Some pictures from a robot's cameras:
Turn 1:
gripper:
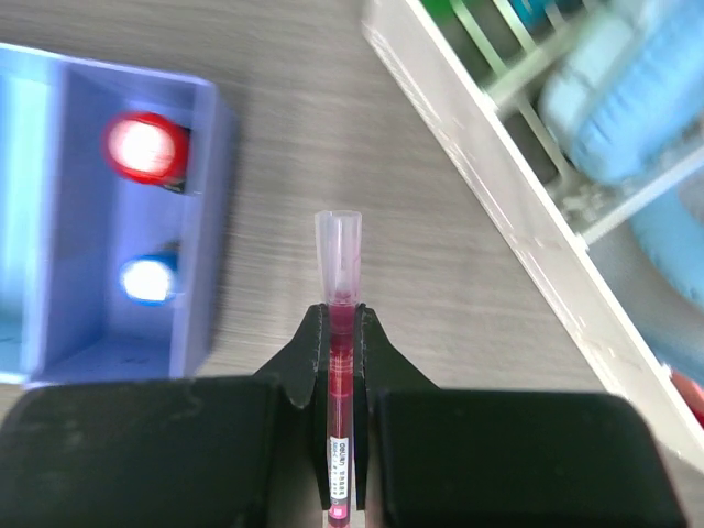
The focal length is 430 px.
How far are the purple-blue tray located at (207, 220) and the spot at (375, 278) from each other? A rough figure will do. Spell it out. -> one hundred seventeen millimetres
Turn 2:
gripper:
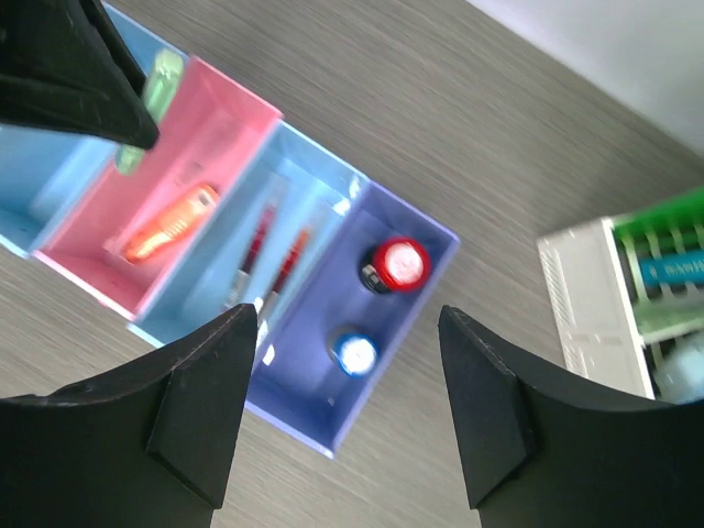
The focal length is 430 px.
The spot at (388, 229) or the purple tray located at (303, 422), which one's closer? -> the purple tray located at (303, 422)
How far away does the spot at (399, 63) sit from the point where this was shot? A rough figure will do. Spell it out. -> three hundred eighty millimetres
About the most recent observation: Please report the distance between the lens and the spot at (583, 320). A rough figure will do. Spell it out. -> three hundred twenty-nine millimetres
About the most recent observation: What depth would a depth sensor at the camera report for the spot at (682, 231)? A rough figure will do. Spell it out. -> three hundred seventy millimetres
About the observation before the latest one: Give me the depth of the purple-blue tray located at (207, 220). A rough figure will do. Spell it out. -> two hundred forty-two millimetres
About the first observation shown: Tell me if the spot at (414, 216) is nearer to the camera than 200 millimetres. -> nope
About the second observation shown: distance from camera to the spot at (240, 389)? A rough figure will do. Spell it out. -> one hundred thirty millimetres
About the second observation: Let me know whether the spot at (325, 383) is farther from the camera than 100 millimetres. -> yep
